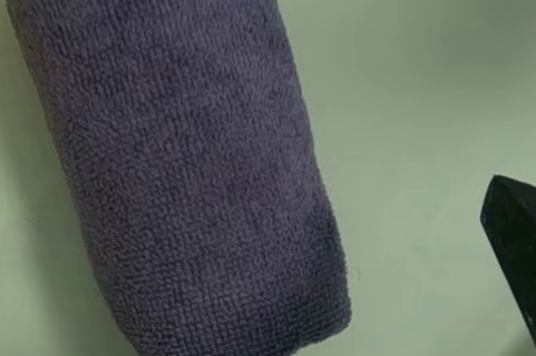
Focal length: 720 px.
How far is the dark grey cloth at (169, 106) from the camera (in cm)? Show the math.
Physical size ≈ 5.4 cm
Edge pixels: (54, 136), (296, 75)
Apparent size = √((296 - 54)² + (136 - 75)²) = 250 px
Depth = focal length × physical size / apparent size = 720 × 5.4 / 250 = 15.6 cm
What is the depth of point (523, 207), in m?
0.108
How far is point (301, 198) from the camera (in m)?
0.150
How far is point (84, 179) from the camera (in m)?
0.152
